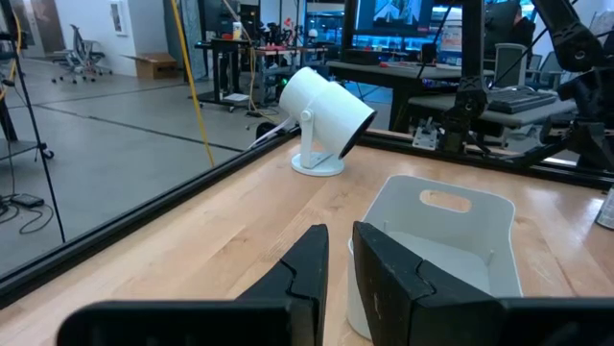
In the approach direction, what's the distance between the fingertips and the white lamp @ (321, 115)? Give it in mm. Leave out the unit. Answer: 435
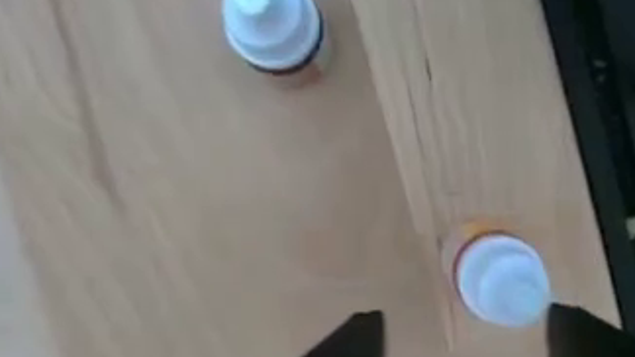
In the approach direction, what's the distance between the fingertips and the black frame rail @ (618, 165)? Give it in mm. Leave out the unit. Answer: 60
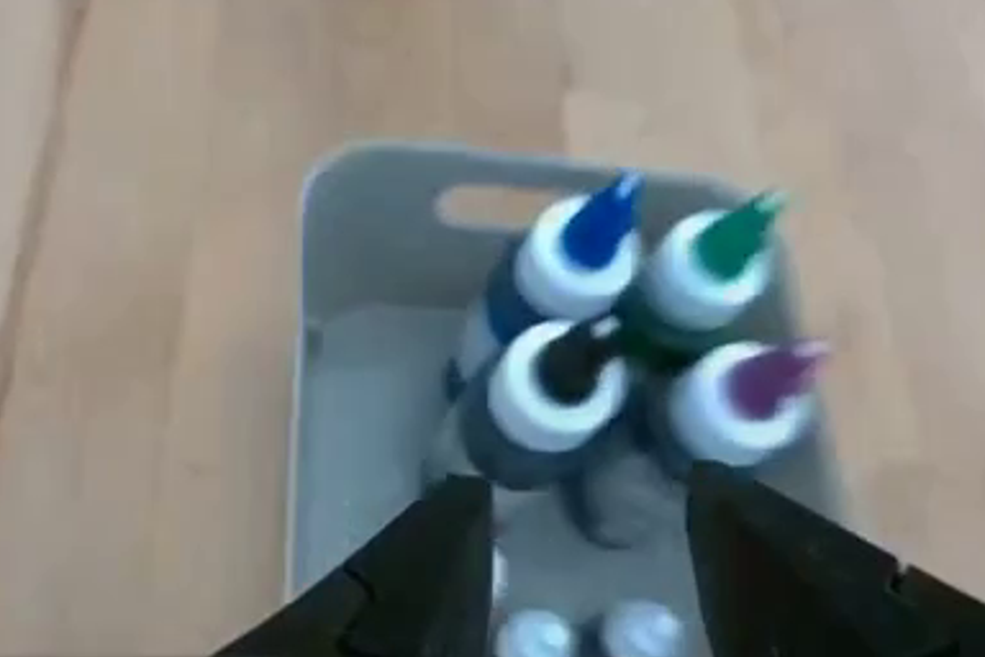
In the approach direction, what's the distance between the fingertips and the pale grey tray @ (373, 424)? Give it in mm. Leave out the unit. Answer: 149
